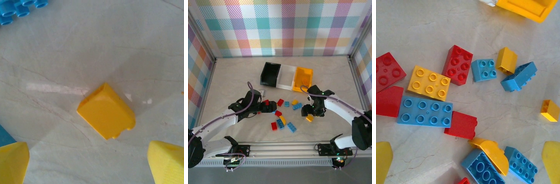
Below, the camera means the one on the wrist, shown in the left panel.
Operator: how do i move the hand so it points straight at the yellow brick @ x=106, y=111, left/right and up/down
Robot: right 1.5 cm and up 0.7 cm
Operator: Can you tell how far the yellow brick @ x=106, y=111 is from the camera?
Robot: 11.9 cm
